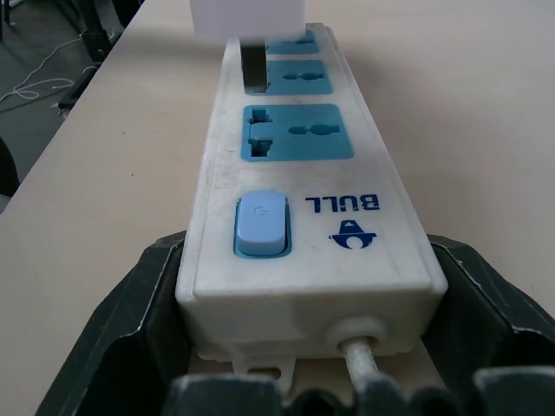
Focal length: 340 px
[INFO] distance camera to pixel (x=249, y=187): 86 millimetres
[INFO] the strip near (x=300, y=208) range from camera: 81 millimetres
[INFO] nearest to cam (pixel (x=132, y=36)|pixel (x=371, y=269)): pixel (x=371, y=269)
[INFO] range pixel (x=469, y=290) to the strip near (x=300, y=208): 38 millimetres
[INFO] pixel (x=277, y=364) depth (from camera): 83 millimetres
